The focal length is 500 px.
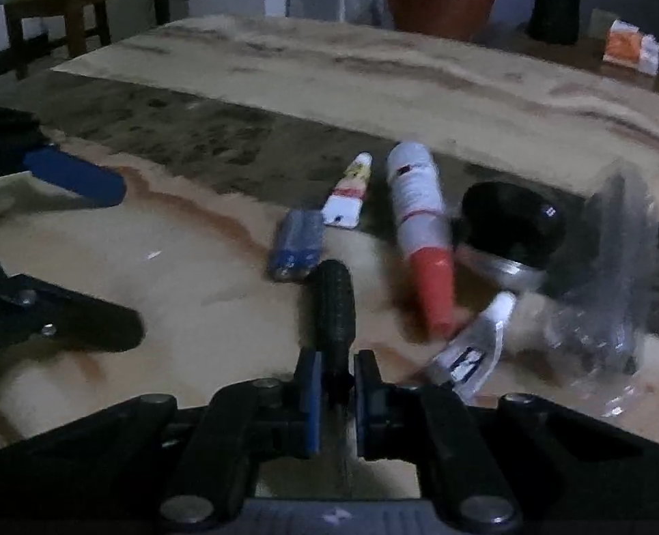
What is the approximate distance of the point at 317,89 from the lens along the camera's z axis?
0.40m

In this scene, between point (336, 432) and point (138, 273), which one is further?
point (138, 273)

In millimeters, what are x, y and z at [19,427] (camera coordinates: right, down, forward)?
(-115, 61, 158)

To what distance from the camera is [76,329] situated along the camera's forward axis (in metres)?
0.17

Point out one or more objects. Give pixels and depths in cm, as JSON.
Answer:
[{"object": "black round tin", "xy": [511, 220], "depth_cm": 19.1}, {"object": "screwdriver", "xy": [333, 304], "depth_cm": 19.2}, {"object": "red cap", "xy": [434, 291], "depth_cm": 19.2}, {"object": "small tube", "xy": [349, 194], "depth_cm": 26.2}]

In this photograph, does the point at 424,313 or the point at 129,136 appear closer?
the point at 424,313

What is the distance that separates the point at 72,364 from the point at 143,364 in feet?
0.10

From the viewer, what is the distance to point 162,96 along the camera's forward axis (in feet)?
1.32

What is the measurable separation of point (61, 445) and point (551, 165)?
1.036 feet

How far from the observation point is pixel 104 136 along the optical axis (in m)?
0.35

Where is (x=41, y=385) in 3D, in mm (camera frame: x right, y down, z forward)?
(-113, 48, 174)

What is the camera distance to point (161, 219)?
260 millimetres

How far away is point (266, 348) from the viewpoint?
7.58 inches

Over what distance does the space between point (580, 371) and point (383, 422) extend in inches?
4.67

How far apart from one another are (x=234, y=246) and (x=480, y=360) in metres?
0.13

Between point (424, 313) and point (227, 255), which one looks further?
point (227, 255)

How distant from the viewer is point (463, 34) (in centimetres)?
99.7

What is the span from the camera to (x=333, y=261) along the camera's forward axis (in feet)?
0.70
